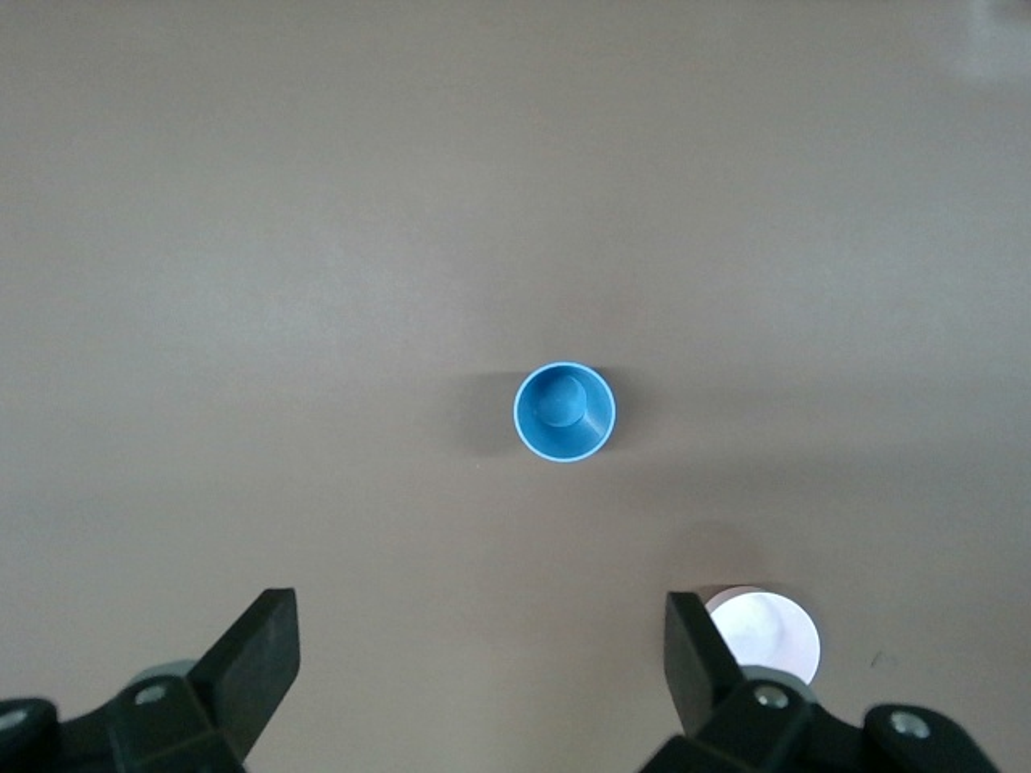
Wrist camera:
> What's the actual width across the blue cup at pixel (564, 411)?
9 centimetres.
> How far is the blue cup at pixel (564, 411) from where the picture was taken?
61 centimetres.
